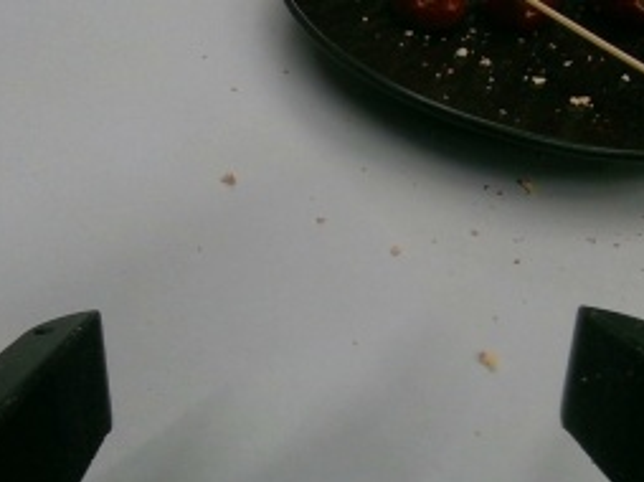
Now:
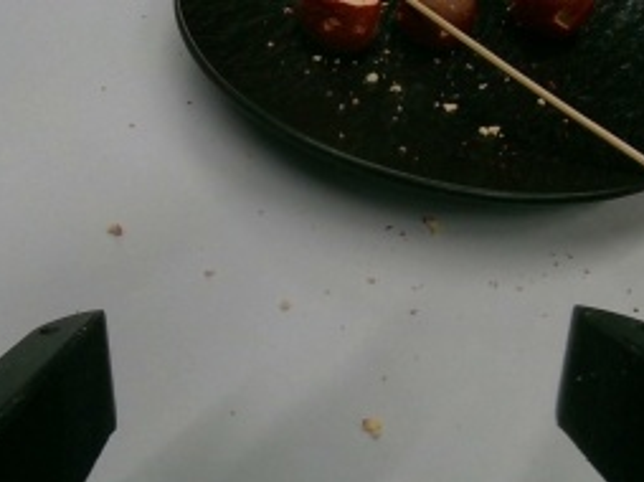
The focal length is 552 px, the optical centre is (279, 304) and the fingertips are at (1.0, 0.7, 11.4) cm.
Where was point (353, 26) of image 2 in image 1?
[445, 3]
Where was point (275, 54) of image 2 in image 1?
[369, 28]
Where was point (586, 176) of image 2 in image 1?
out of view
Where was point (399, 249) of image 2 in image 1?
[498, 207]
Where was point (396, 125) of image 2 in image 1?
[491, 93]
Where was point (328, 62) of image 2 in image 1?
[418, 37]
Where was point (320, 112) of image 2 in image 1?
[418, 78]
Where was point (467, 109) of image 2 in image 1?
[555, 83]
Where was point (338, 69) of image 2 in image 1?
[429, 44]
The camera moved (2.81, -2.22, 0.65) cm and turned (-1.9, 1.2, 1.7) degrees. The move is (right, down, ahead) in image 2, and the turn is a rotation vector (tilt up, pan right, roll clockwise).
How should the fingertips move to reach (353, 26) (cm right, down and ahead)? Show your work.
In image 1: (445, 3)
Lens distortion: small
With the camera's turn undone = (445, 3) rotated by (1.9, -1.2, -1.7) degrees = (426, -24)
Shift in x = 426 − 353 = 73 px
Pixels from centre = 426 − 279 = 147 px
Depth = (focal length × move right − pixels from centre × move ahead) / shift = (552 × 2.81 − 147 × 0.65) / 73 = (1551.12 − 95.55) / 73 = 1455.57 / 73 = 19.9 cm
Right of the camera = (x − centre x) × depth / focal length = (353 − 279) × 19.9 / 552 = 2.7 cm
Down from the camera = (y − centre y) × depth / focal length = (26 − 304) × 19.9 / 552 = -10.0 cm
From the fingertips = (right, down, depth) − fingertips = (2.7, -10.0, 19.9) − (1.0, 0.7, 11.4) = (1.7, -10.7, 8.5) cm
If I closed now, would that point be between the fingertips? no
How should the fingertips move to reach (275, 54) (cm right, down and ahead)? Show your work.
In image 1: (369, 28)
Lens distortion: small
With the camera's turn undone = (369, 28) rotated by (1.9, -1.2, -1.7) degrees = (350, 3)
Shift in x = 350 − 275 = 75 px
Pixels from centre = 350 − 279 = 71 px
Depth = (focal length × move right − pixels from centre × move ahead) / shift = (552 × 2.81 − 71 × 0.65) / 75 = (1551.12 − 46.15) / 75 = 1504.97 / 75 = 20.1 cm
Right of the camera = (x − centre x) × depth / focal length = (275 − 279) × 20.1 / 552 = -0.1 cm
Down from the camera = (y − centre y) × depth / focal length = (54 − 304) × 20.1 / 552 = -9.1 cm
From the fingertips = (right, down, depth) − fingertips = (-0.1, -9.1, 20.1) − (1.0, 0.7, 11.4) = (-1.1, -9.8, 8.7) cm
If I closed now, would that point be between the fingertips? no
